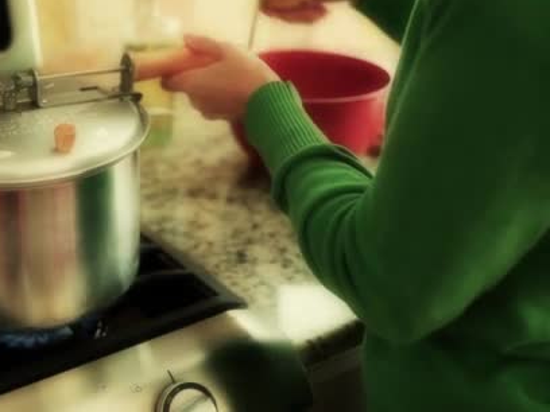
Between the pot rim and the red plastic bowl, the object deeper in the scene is the red plastic bowl.
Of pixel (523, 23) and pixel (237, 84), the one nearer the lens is pixel (523, 23).
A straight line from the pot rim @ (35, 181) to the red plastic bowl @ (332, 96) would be 0.693 m long.
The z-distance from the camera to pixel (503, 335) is 1.028 m.
